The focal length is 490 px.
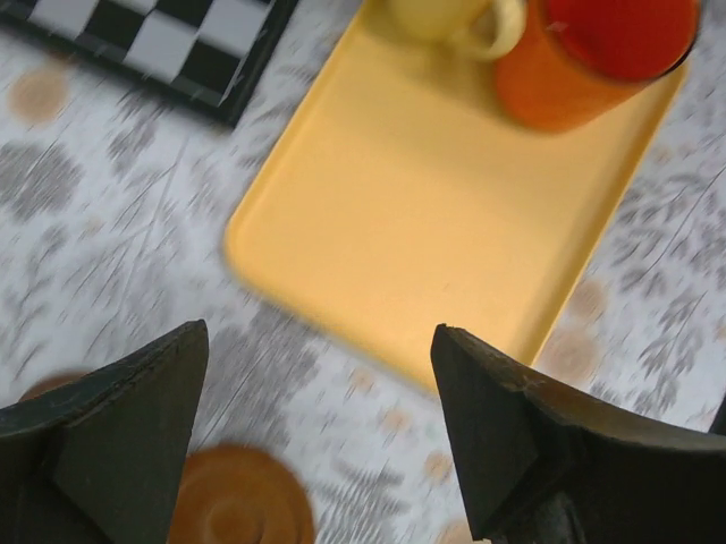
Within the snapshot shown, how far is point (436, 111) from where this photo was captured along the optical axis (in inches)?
13.69

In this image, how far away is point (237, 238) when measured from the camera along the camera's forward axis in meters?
0.33

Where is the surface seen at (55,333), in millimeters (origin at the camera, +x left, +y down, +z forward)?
(208, 42, 312)

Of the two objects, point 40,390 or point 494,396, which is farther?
point 40,390

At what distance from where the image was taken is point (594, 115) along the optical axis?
31.4 centimetres

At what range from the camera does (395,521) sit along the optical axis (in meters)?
0.32

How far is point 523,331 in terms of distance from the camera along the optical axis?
0.34 meters

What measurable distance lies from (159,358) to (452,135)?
28.9cm

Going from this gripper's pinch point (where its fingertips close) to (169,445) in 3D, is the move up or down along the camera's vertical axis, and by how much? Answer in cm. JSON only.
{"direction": "down", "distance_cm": 2.1}

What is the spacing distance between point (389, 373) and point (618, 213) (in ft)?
0.65

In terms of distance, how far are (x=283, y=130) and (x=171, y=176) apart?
0.08 meters

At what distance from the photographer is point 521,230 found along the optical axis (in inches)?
13.61

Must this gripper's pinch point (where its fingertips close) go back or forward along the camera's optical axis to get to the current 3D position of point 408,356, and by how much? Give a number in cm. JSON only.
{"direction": "forward", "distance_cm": 18.2}

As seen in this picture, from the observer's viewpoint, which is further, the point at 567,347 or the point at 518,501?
the point at 567,347

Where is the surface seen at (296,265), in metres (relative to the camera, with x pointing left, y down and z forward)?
(0.045, -0.004, 0.329)

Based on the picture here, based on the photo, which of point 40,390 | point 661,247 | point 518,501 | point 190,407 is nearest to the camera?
point 518,501

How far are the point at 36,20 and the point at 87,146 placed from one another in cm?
8.9

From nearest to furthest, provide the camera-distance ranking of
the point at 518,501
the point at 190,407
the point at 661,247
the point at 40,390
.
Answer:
1. the point at 518,501
2. the point at 190,407
3. the point at 40,390
4. the point at 661,247

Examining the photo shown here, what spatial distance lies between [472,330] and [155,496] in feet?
0.86

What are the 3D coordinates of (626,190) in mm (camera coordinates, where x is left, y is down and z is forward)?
(-186, -57, 358)

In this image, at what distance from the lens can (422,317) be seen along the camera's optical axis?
1.094 ft

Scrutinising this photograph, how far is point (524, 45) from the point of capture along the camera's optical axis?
289 millimetres

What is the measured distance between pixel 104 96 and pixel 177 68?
0.06 m

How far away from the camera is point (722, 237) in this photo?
0.36 m

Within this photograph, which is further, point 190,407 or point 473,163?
point 473,163

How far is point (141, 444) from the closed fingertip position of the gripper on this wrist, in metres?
0.07

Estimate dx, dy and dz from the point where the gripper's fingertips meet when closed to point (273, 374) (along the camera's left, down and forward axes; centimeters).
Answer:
(4.7, 4.9, 17.5)
